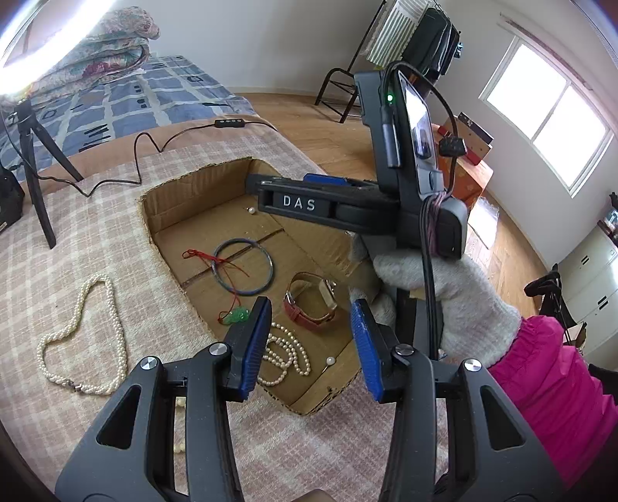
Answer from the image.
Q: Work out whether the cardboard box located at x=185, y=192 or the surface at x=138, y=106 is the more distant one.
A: the surface at x=138, y=106
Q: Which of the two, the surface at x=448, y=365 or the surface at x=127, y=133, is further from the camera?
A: the surface at x=127, y=133
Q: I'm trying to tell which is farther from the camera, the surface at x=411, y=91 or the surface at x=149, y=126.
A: the surface at x=149, y=126
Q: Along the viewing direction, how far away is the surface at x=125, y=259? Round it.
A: around 0.21 metres
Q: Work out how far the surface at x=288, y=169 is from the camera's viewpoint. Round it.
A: around 0.41 metres
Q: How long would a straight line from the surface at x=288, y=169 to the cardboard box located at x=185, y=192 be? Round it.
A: around 0.21 metres
